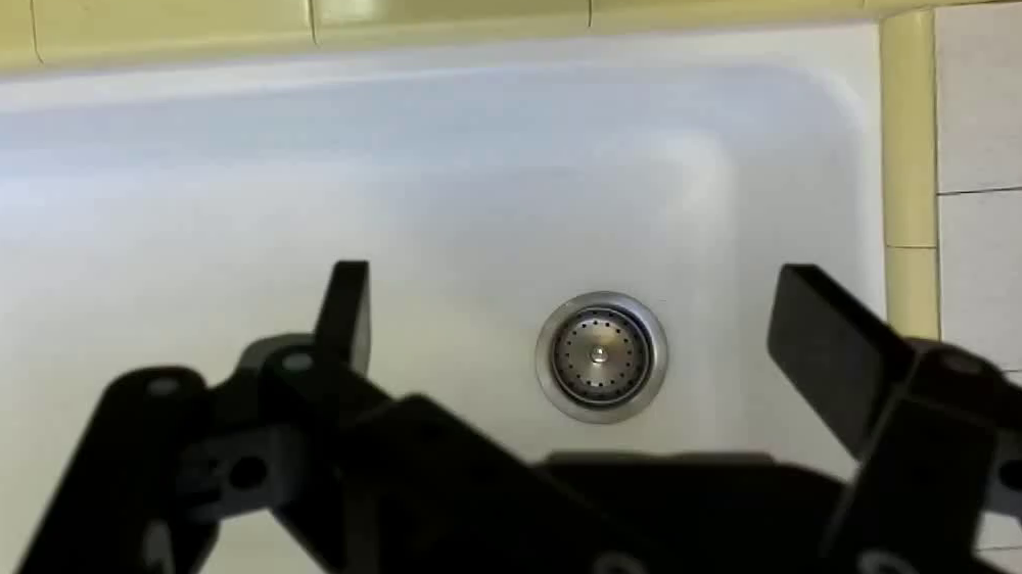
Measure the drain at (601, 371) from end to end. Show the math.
Physical size ≈ 11.0 cm
Edge pixels: (601, 292), (601, 422)
Size in pixels = 422 - 292 = 130 px
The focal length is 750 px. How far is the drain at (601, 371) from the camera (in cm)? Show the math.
Distance = focal length × physical size / size in pixels = 750 × 11.0 / 130 = 63.5 cm
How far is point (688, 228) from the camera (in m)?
0.619
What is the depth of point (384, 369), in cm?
62.2
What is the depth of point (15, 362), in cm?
61.2
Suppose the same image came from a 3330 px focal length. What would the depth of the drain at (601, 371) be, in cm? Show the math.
Distance = focal length × physical size / size in pixels = 3330 × 11.0 / 130 = 281.8 cm
